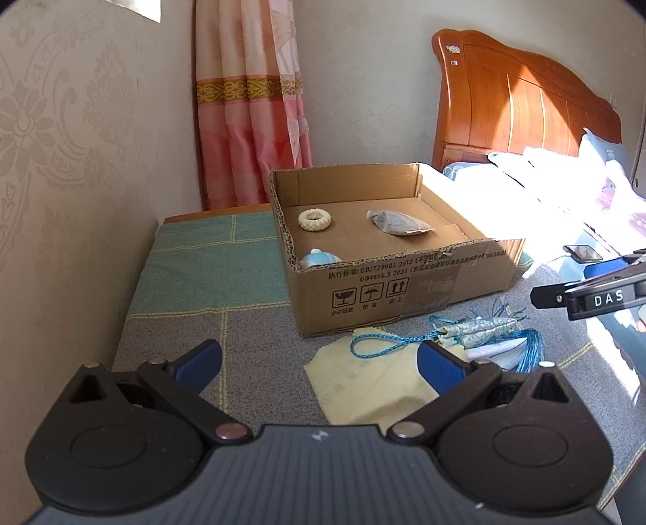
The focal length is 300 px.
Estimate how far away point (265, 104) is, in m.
0.70
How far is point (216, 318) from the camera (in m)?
0.28
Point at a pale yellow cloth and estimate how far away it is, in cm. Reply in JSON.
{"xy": [382, 389], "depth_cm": 19.2}
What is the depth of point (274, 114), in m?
0.73
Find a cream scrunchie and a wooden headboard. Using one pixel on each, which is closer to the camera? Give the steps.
Cream scrunchie: pixel (315, 219), depth ≈ 40.1 cm
Wooden headboard: pixel (503, 99), depth ≈ 98.9 cm
Comparison: 40.1 < 98.9
Answer: cream scrunchie
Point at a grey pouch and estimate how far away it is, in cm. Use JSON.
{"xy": [395, 223], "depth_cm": 34.9}
